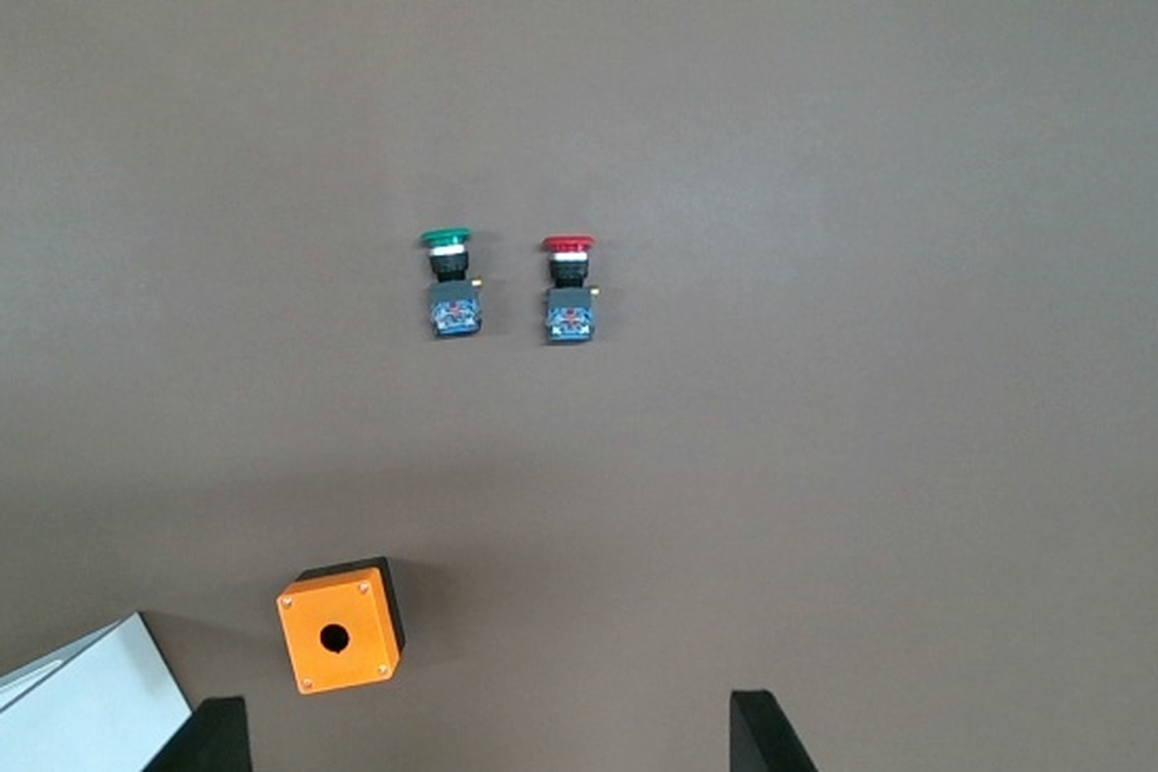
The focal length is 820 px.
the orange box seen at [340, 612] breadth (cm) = 8.4
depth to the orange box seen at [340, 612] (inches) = 23.8
